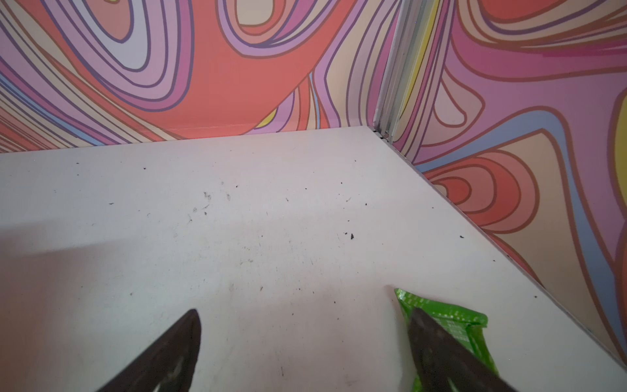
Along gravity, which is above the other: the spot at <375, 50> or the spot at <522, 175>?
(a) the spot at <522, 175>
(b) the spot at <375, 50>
b
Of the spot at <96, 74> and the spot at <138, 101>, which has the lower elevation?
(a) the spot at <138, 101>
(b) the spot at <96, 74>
a
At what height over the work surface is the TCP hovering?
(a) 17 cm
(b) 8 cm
b
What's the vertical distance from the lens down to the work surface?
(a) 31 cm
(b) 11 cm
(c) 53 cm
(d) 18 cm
d
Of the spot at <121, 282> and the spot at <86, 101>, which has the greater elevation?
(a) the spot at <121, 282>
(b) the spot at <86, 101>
b
